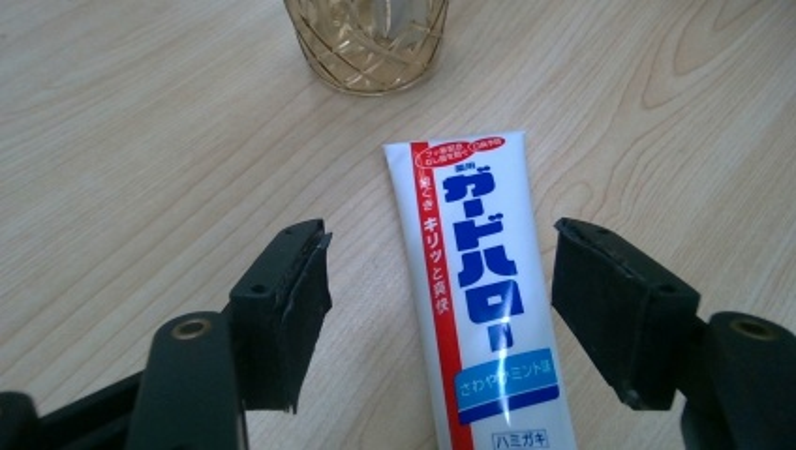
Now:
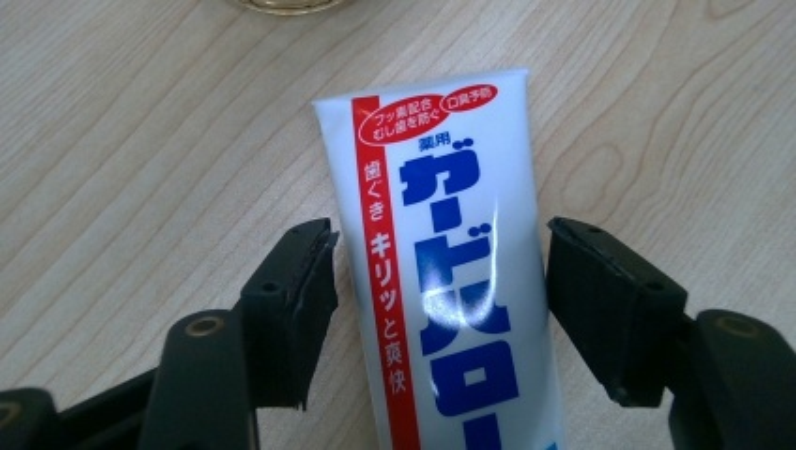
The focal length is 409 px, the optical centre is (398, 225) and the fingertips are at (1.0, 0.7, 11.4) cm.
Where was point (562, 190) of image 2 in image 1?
[551, 210]
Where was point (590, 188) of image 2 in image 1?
[571, 209]
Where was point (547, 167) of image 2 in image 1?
[540, 195]
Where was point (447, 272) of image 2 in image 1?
[475, 240]
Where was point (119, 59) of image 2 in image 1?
[250, 117]
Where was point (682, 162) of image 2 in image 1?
[634, 195]
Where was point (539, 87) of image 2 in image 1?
[533, 144]
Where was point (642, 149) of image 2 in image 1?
[606, 185]
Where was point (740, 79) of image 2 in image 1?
[668, 145]
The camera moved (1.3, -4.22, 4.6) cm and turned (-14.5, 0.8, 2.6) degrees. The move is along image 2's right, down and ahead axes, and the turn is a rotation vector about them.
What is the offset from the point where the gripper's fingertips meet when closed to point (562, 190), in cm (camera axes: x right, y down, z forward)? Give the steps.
Match in image 1: (551, 210)
Lens distortion: small
With the camera's turn undone = (551, 210) rotated by (14.5, -0.8, -2.6) degrees = (548, 96)
Disparity in y = 96 - 190 = -94 px
Pixels from centre = 96 - 225 = -129 px
Depth = (focal length * move down - pixels from centre * move ahead) / disparity = (409 * (-4.22) - (-129) * 4.6) / (-94) = (-1725.98 - (-593.4)) / (-94) = -1132.58 / (-94) = 12.0 cm
Right of the camera = (x - centre x) * depth / focal length = (562 - 398) * 12.0 / 409 = 4.8 cm
Down from the camera = (y - centre y) * depth / focal length = (190 - 225) * 12.0 / 409 = -1.0 cm
Offset = (right, down, depth) - fingertips = (4.8, -1.0, 12.0) - (1.0, 0.7, 11.4) = (3.8, -1.7, 0.6) cm
Between the fingers? maybe
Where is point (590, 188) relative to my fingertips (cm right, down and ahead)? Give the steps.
Match in image 1: (571, 209)
Lens distortion: small
With the camera's turn undone = (571, 209) rotated by (14.5, -0.8, -2.6) degrees = (569, 94)
Disparity in y = 94 - 188 = -94 px
Pixels from centre = 94 - 225 = -131 px
Depth = (focal length * move down - pixels from centre * move ahead) / disparity = (409 * (-4.22) - (-131) * 4.6) / (-94) = (-1725.98 - (-602.6)) / (-94) = -1123.38 / (-94) = 12.0 cm
Right of the camera = (x - centre x) * depth / focal length = (590 - 398) * 12.0 / 409 = 5.6 cm
Down from the camera = (y - centre y) * depth / focal length = (188 - 225) * 12.0 / 409 = -1.1 cm
Offset = (right, down, depth) - fingertips = (5.6, -1.1, 12.0) - (1.0, 0.7, 11.4) = (4.6, -1.8, 0.6) cm
Between the fingers? maybe
